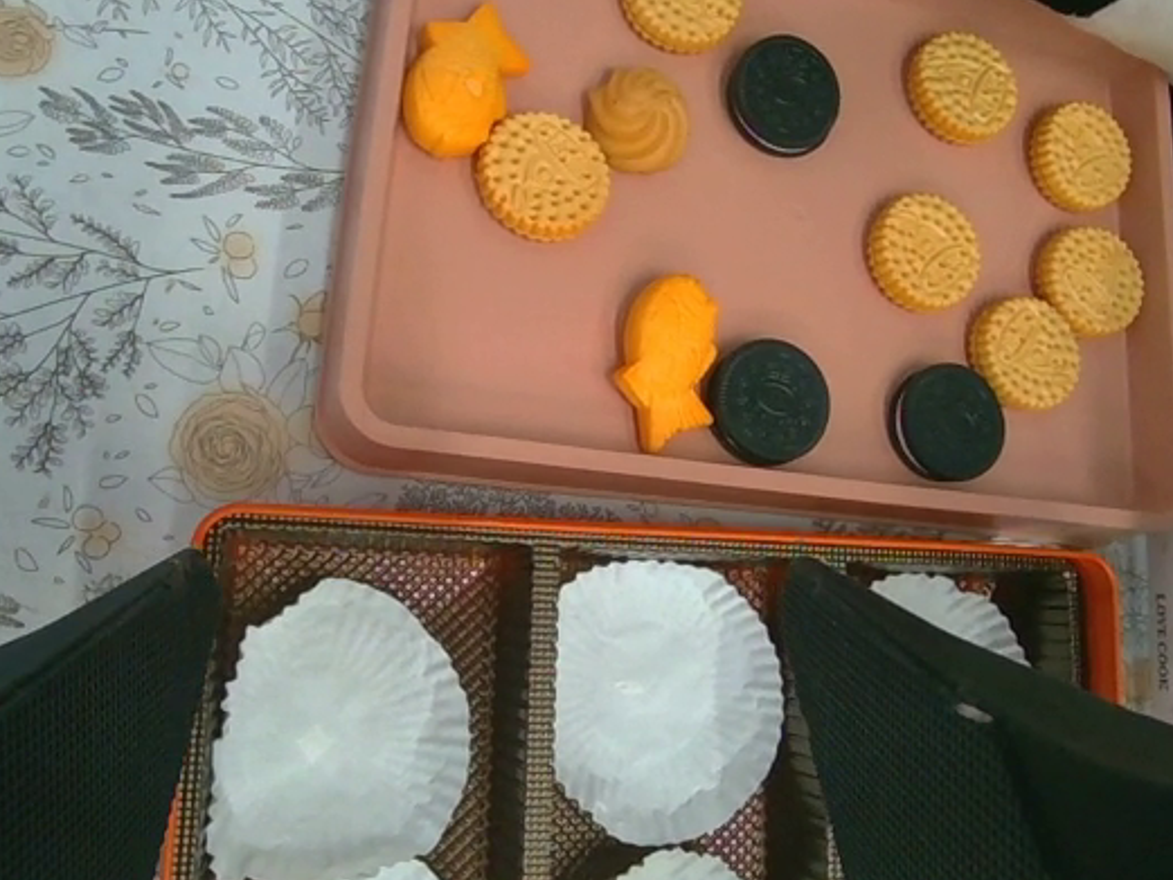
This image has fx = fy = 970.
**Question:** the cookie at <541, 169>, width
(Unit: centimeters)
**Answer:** Close to 4.8 cm.

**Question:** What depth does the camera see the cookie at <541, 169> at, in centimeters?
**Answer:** 34.3 cm from the camera.

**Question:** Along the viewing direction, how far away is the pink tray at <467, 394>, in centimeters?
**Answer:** The pink tray at <467, 394> sits about 33.8 cm away.

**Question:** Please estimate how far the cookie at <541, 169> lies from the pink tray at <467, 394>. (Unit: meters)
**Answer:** Straight line: 0.084 m.

